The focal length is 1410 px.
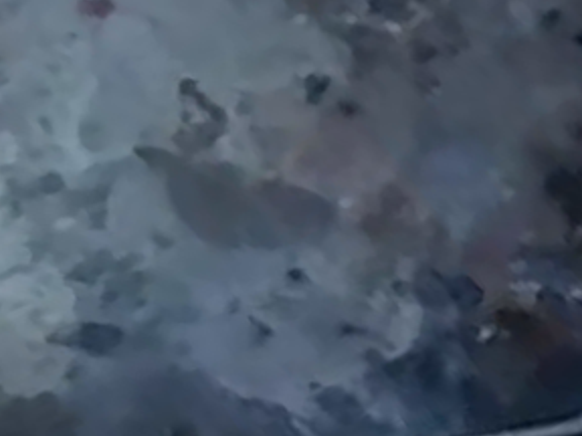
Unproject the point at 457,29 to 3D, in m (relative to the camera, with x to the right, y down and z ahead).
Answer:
(0.107, -0.122, 0.921)

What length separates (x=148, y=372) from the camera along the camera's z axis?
75.6 centimetres

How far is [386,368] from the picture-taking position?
29.79 inches

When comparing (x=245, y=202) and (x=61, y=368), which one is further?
(x=245, y=202)

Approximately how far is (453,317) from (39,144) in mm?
272

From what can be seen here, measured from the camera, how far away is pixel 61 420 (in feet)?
2.408

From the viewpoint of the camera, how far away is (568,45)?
2.981 ft

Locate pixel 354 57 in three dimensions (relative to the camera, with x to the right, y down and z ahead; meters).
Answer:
(0.040, -0.103, 0.904)

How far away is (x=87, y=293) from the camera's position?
0.784m

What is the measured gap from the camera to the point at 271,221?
0.821 metres

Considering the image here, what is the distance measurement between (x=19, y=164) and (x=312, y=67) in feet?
0.654

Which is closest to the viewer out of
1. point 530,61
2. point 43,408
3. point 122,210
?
point 43,408

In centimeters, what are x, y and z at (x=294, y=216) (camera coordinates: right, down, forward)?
(0.2, -0.1, 82.3)

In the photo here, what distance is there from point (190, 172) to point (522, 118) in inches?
8.07

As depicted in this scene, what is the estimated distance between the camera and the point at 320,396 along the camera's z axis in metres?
0.747

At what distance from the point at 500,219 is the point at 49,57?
1.005 ft

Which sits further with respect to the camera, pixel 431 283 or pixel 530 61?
pixel 530 61

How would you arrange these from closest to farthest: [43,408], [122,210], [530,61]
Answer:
[43,408], [122,210], [530,61]

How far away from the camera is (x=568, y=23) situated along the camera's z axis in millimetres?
925

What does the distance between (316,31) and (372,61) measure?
0.048m

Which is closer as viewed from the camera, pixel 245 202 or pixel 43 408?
pixel 43 408

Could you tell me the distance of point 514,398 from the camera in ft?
2.447
